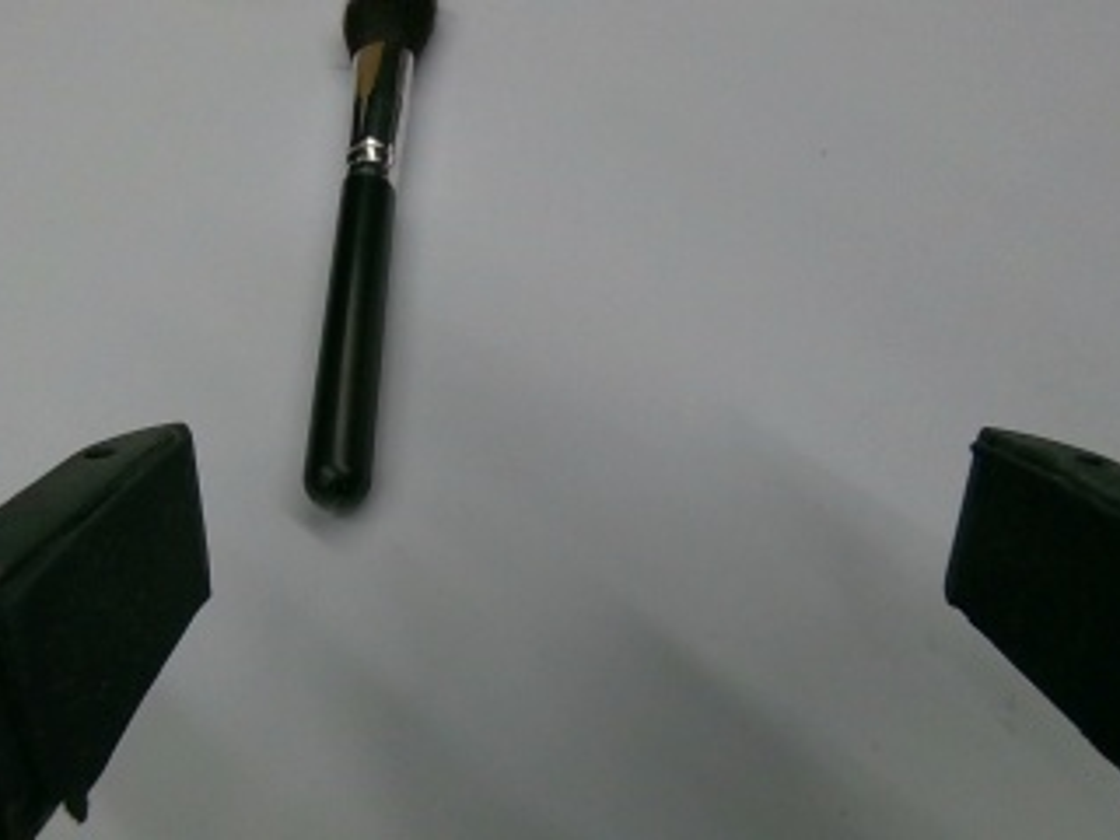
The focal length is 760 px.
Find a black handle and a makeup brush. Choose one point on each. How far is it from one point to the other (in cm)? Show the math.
Black handle: at (351, 358), depth ≈ 13.9 cm
Makeup brush: at (334, 460), depth ≈ 12.8 cm
Offset in the image plane ≈ 1.8 cm
Depth offset = 13.9 − 12.8 = 1.1 cm
Total distance = √(offset in the image plane² + depth offset²) = √(1.8² + 1.1²) = 2.1 cm
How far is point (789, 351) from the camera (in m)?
0.156
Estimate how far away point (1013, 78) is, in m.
0.206
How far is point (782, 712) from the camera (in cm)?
12.0
